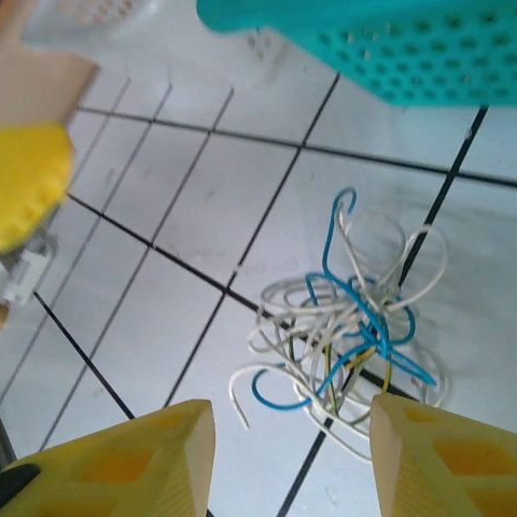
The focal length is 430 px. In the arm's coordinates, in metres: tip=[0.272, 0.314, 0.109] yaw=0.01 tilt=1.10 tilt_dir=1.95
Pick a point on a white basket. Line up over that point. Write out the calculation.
White basket: at (153, 40)
Spot straight below the gripper: (434, 453)
Error right in the image ≈ -0.086 m
Error up in the image ≈ 0.212 m
Image right, in the arm's axes = (cos(yaw), sin(yaw)) = (cos(0.01), sin(0.01)) = (1.000, 0.010)
Image up, in the arm's axes = (-sin(yaw), cos(yaw)) = (-0.010, 1.000)
Move = error right · image right + error up · image up = -0.086 · (1.000, 0.010) + 0.212 · (-0.010, 1.000) = (-0.088, 0.211) m
Target = tip + move = (0.272, 0.314) + (-0.088, 0.211) = (0.184, 0.525) m
Length of the move = √((-0.088)² + 0.211²) = 0.229 m
Already lined up (within 0.02 m)? 0.229 ≥ 0.02, so no
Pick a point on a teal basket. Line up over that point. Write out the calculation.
Teal basket: at (439, 53)
Spot straight below the gripper: (434, 453)
Error right in the image ≈ 0.048 m
Error up in the image ≈ 0.126 m
Image right, in the arm's axes = (cos(yaw), sin(yaw)) = (cos(0.01), sin(0.01)) = (1.000, 0.010)
Image up, in the arm's axes = (-sin(yaw), cos(yaw)) = (-0.010, 1.000)
Move = error right · image right + error up · image up = 0.048 · (1.000, 0.010) + 0.126 · (-0.010, 1.000) = (0.047, 0.126) m
Target = tip + move = (0.272, 0.314) + (0.047, 0.126) = (0.319, 0.440) m
Length of the move = √(0.047² + 0.126²) = 0.134 m
Already lined up (within 0.02 m)? 0.134 ≥ 0.02, so no
